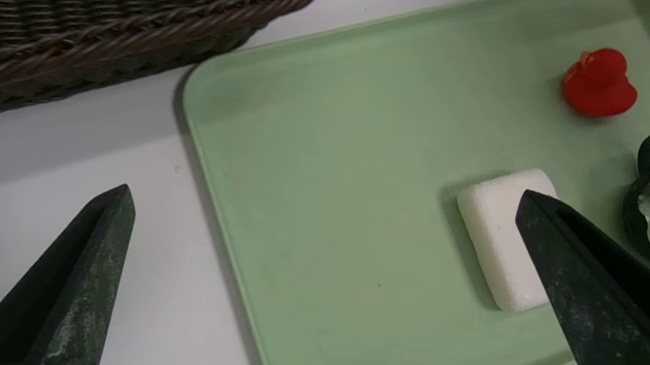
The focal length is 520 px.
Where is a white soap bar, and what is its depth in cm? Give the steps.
Position in the image: (488, 202)
Edge pixels: (500, 177), (542, 303)
Apparent size = √((542 - 500)² + (303 - 177)²) = 133 px
Real size ≈ 8.3 cm
Depth = focal length · real size / apparent size = 520 · 8.3 / 133 = 32.5 cm
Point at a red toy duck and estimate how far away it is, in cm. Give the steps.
Position in the image: (598, 90)
Edge pixels: (586, 52), (607, 116)
Apparent size = √((607 - 586)² + (116 - 52)²) = 67 px
Real size ≈ 4.9 cm
Depth = focal length · real size / apparent size = 520 · 4.9 / 67 = 38.0 cm
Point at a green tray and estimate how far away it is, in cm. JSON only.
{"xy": [356, 119], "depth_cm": 36.5}
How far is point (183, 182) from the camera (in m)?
0.34
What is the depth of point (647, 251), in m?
0.34
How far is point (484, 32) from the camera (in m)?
0.40
